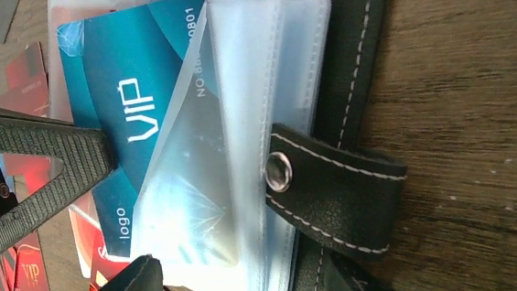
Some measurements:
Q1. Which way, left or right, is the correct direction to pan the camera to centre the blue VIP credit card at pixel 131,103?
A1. Left

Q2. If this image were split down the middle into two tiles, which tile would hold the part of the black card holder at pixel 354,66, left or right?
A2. Right

